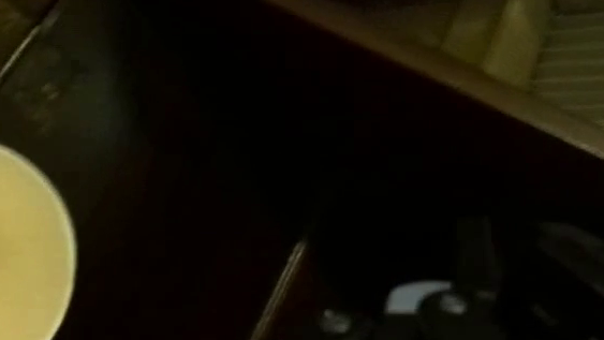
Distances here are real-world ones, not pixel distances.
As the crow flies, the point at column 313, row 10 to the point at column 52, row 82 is 14 cm.
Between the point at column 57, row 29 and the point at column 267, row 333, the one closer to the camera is the point at column 57, row 29.
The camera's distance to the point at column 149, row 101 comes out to 46 cm.
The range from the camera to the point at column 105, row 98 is 44 cm.
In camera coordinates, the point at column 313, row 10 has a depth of 42 cm.
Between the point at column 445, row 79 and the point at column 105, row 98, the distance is 18 cm.
